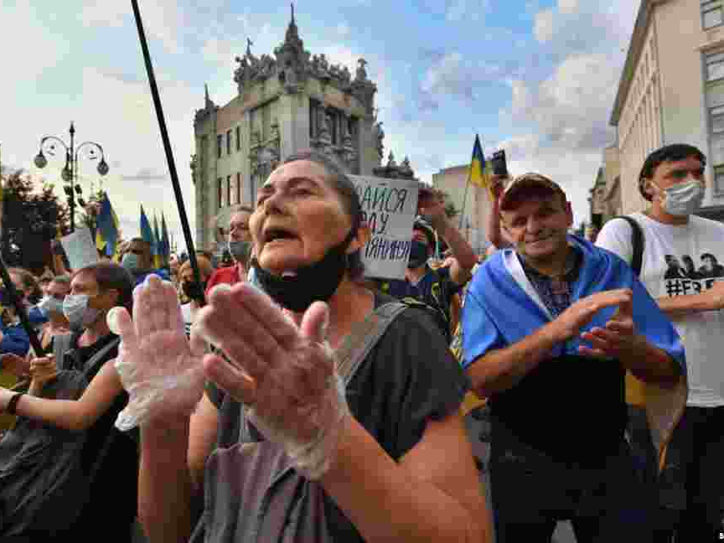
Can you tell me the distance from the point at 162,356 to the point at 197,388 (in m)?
0.10

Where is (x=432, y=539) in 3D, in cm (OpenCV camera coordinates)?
(13, 50, 95)

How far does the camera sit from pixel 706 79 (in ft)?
97.3

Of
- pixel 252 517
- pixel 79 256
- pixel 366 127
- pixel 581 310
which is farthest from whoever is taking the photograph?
pixel 366 127

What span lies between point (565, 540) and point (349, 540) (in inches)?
123

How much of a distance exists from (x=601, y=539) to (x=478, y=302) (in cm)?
100

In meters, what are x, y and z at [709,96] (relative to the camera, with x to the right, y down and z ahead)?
(20.48, -10.30, 29.38)

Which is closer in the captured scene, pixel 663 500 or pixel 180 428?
pixel 180 428

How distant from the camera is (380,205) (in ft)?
13.2

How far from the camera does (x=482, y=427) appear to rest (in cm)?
612

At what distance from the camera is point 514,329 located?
204 cm

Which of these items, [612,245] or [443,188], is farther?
[443,188]

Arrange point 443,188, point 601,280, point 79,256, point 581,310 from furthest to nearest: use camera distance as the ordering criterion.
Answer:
point 443,188 > point 79,256 > point 601,280 > point 581,310

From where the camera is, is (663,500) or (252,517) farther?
(663,500)

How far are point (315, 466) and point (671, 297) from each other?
231cm

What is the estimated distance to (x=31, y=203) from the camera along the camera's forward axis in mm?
36376

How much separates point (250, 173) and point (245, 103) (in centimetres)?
645

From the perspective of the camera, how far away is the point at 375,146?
46.8 m

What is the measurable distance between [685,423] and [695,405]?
101 mm

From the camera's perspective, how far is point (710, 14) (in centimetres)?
2959

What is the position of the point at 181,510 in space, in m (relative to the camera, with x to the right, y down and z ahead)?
(-0.44, 0.59, 1.26)

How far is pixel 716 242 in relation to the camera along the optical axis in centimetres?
262

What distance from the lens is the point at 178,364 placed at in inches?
44.8
